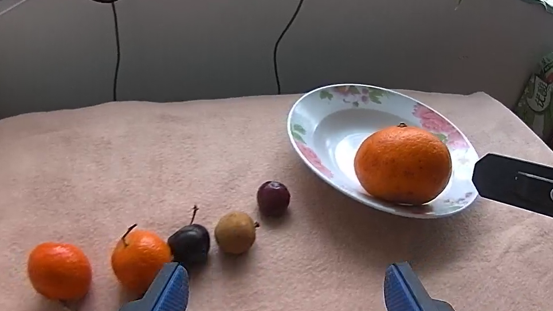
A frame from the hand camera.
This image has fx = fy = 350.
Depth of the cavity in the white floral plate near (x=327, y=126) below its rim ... 2.7 cm
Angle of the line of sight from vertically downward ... 52°
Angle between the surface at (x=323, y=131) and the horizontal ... 33°
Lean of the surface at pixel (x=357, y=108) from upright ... 58°
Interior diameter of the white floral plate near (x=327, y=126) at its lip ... 16.1 cm
